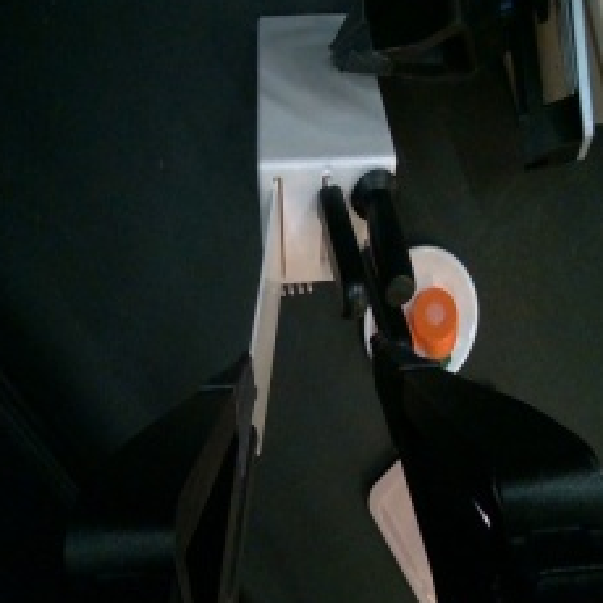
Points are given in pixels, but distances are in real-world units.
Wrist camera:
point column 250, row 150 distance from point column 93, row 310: 0.17 m
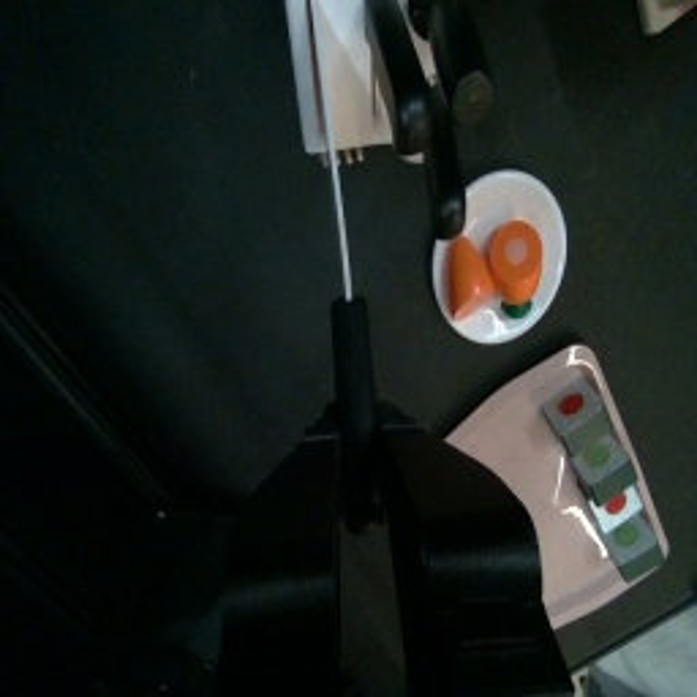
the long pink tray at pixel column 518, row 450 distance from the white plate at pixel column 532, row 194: 0.16 m
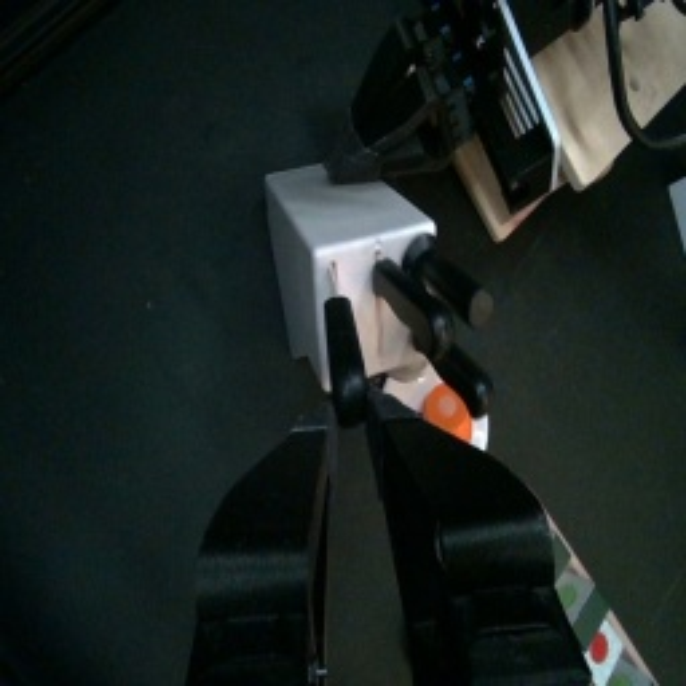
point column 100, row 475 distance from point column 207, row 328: 0.11 m
